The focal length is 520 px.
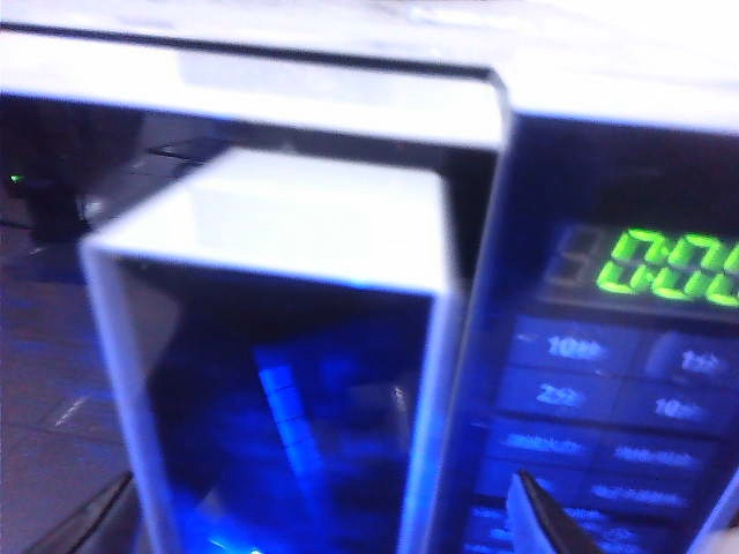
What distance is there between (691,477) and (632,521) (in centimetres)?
2.2

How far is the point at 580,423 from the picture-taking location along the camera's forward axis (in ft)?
0.428

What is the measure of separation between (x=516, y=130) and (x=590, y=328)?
0.048 metres

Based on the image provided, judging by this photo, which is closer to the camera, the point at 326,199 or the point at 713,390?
the point at 326,199

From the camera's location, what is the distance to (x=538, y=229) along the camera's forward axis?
4.16 inches

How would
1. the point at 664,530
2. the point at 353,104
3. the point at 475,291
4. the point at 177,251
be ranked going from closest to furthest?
the point at 177,251, the point at 353,104, the point at 475,291, the point at 664,530

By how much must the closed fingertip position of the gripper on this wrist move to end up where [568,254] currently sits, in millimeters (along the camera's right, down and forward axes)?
(48, -41, 12)

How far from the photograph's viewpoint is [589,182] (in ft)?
0.329

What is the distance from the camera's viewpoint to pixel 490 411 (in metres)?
0.131

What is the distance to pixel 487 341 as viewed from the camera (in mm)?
121

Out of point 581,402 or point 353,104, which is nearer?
point 353,104

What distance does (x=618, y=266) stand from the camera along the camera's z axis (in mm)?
108

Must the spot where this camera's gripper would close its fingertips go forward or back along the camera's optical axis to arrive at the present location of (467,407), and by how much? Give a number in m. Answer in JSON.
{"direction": "forward", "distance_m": 0.035}

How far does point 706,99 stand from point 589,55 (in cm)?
4.0

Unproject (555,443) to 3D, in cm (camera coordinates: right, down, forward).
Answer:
(4.6, 4.3, 13.4)

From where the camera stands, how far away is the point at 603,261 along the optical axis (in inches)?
4.26

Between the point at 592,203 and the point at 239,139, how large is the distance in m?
0.067

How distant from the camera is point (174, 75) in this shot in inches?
3.62

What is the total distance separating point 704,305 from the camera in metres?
0.111

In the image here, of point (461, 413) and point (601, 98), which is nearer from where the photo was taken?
point (601, 98)

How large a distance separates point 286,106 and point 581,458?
113 mm

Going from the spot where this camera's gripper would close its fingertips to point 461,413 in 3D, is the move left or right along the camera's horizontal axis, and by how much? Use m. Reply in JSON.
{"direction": "right", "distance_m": 0.030}

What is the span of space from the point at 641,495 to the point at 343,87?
12.9 centimetres

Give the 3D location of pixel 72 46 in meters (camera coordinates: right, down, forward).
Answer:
(-0.059, -0.044, 0.102)

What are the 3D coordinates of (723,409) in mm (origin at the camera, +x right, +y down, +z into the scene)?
(81, 31, 123)

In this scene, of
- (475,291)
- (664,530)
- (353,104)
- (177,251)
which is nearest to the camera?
(177,251)

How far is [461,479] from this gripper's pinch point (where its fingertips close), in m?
0.060
